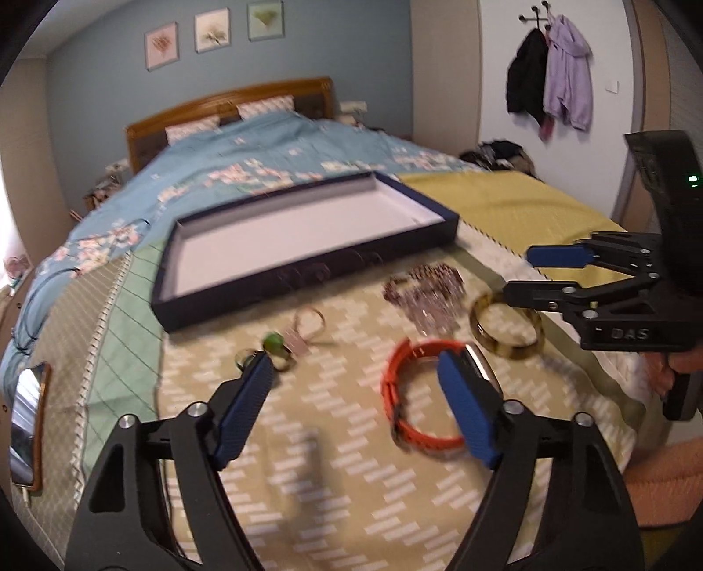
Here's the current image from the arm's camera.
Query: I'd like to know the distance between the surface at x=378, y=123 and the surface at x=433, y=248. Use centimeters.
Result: 256.7 centimeters.
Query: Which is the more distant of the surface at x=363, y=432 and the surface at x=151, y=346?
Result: The surface at x=151, y=346.
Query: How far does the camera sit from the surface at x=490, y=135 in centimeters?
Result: 162.8 centimeters.
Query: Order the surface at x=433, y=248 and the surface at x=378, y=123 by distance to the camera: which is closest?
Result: The surface at x=433, y=248.
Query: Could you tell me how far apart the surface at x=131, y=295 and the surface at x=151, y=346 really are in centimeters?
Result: 10.0 centimeters.
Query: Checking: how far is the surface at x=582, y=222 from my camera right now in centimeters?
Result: 31.6 centimeters.
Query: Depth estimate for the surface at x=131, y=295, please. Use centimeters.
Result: 21.9 centimeters.
